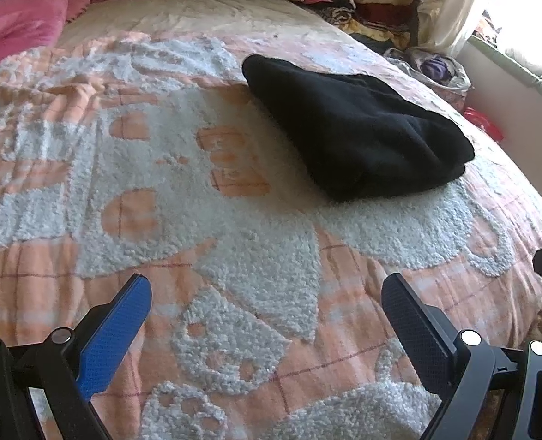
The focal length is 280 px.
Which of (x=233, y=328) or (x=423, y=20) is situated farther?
(x=423, y=20)

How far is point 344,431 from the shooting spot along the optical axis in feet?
0.418

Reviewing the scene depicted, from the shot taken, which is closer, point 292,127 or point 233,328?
point 233,328

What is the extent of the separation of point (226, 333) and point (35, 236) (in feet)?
0.504

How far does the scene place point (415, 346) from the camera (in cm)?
7.9

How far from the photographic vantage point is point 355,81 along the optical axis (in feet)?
1.102

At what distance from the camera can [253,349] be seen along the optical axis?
149 millimetres

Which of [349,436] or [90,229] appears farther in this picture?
[90,229]

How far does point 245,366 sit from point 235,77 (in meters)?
0.381

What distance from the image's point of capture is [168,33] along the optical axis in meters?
0.528

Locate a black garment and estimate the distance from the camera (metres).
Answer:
(352, 127), 0.214 metres

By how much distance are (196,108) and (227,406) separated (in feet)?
0.978

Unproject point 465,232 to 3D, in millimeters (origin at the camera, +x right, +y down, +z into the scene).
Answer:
(205, 17, 249)

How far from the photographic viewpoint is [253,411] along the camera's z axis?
129mm

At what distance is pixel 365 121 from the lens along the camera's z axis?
22.0 cm

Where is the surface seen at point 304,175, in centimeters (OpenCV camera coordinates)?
(3.1, -4.0, 25.3)

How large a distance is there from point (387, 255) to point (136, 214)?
0.192 metres

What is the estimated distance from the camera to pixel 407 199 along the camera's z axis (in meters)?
0.257
